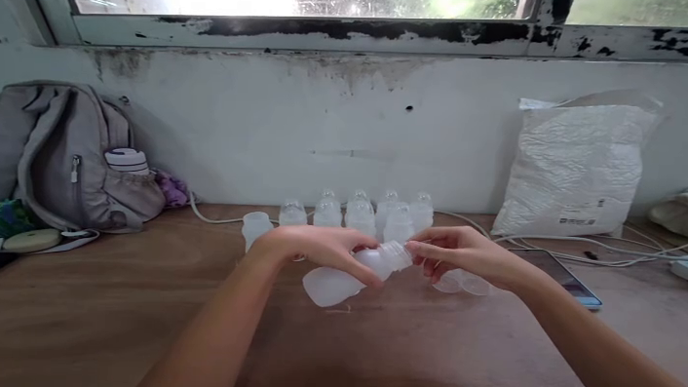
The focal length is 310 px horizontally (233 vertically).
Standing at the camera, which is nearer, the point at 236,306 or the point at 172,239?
the point at 236,306

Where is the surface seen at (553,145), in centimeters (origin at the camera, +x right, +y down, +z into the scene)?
(36.8, -11.0, 52.9)

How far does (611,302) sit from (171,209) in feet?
2.769

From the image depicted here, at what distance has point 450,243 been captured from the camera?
0.337 metres

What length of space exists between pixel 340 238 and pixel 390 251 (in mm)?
61

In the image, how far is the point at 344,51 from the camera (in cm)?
59.1

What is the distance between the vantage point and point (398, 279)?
47.1 centimetres

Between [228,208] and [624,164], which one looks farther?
[228,208]

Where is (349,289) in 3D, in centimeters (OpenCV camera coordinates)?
(0.7, 13.2, 31.8)

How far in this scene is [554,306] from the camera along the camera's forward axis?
254 mm

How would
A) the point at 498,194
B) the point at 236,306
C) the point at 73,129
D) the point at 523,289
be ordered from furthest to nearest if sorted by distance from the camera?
the point at 498,194 → the point at 73,129 → the point at 523,289 → the point at 236,306

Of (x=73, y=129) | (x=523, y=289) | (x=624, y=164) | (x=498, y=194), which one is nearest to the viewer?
(x=523, y=289)

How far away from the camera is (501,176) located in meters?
0.666

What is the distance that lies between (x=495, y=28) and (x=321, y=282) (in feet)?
2.107

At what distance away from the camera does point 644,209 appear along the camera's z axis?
743 millimetres

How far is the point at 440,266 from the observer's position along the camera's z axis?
0.340 metres

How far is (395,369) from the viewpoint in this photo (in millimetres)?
317

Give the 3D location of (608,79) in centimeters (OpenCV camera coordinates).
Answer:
(47.5, -26.9, 54.1)

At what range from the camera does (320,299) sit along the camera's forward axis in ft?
1.025

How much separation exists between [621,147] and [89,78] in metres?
0.984

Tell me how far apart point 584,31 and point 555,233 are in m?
0.521

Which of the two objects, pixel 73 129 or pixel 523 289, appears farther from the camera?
pixel 73 129

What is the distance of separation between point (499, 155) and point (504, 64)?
0.743ft
